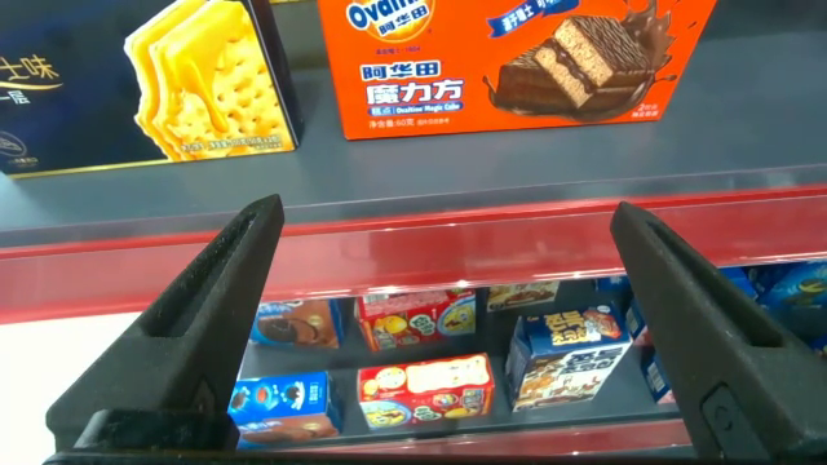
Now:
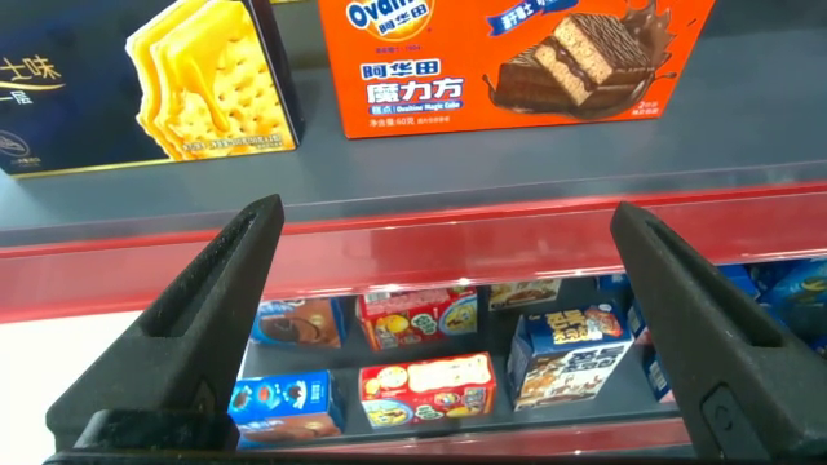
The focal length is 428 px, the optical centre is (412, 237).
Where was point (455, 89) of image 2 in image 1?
[455, 91]
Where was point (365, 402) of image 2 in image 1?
[363, 403]
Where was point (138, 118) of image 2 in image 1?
[137, 118]
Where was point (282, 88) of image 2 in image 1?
[281, 89]
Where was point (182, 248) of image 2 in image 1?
[181, 249]
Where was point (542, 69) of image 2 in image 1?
[542, 71]
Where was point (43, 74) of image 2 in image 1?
[40, 73]
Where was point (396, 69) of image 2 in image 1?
[395, 70]
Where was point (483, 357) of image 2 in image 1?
[482, 358]
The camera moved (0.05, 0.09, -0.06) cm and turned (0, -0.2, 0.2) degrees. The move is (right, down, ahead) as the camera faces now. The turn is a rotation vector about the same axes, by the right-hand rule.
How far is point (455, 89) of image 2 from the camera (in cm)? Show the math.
Same point in image 1: (455, 91)
Lens distortion: small
With the camera's turn undone = (455, 91) rotated by (0, 0.2, -0.2) degrees = (456, 91)
Disparity in y = 91 - 89 = 2 px, too small to triangulate
Estimated depth ≈ 21.0 cm
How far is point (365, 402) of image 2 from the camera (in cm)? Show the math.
Same point in image 1: (363, 403)
Lens distortion: small
With the camera's turn undone = (363, 403) rotated by (0, 0.2, -0.2) degrees = (365, 403)
Disparity in y = 403 - 402 = 1 px, too small to triangulate
Estimated depth ≈ 43.7 cm
